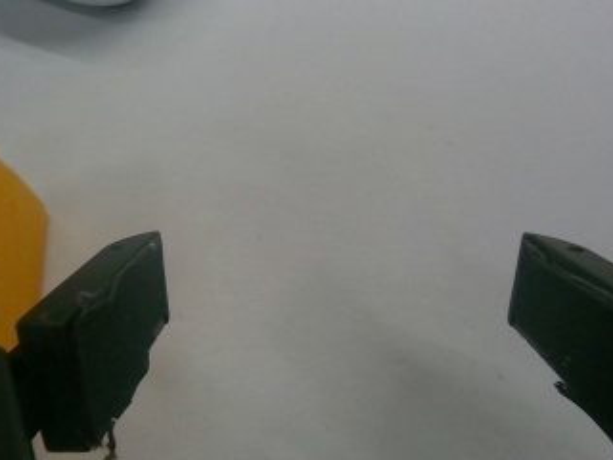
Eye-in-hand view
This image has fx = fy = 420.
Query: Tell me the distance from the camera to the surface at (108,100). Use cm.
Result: 19.6 centimetres
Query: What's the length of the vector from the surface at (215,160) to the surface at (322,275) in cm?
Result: 6.9 centimetres
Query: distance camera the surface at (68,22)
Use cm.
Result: 23.0 centimetres
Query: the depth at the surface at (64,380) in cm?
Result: 6.2 centimetres
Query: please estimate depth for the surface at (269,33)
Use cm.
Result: 22.2 centimetres
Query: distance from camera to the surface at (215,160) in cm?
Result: 17.6 centimetres
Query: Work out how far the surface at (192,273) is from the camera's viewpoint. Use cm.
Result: 14.8 centimetres
